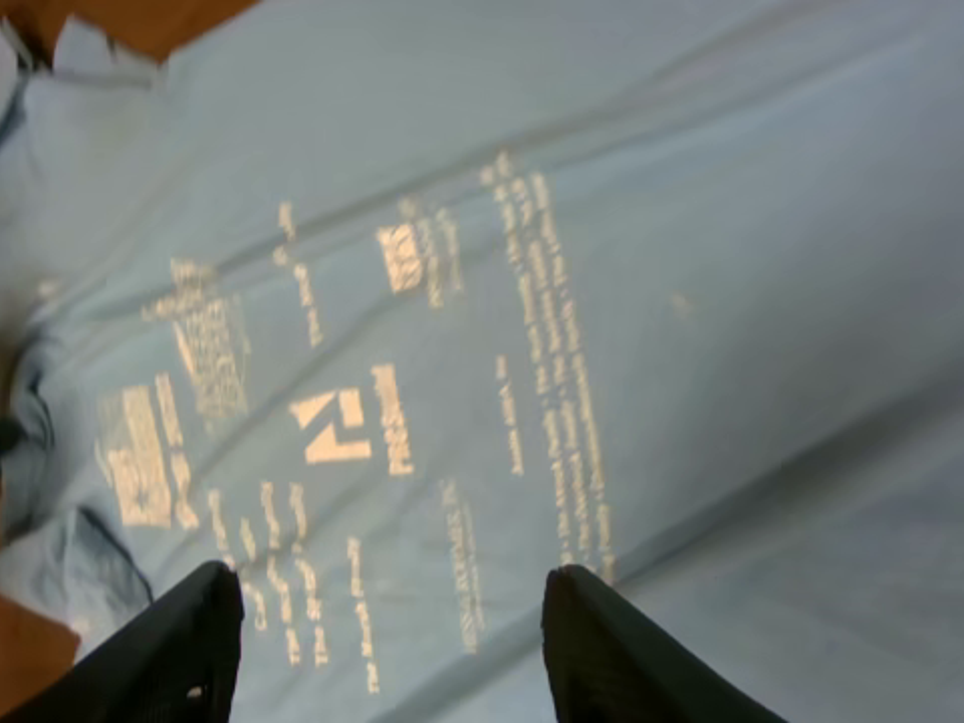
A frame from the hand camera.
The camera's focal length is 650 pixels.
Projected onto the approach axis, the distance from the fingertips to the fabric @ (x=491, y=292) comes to 21.8 cm.
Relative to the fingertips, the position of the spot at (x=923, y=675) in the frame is lower.
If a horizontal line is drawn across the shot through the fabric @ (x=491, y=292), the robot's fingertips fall below it.
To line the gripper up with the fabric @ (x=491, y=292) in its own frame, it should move 4.6 cm to the right and 2.7 cm down.
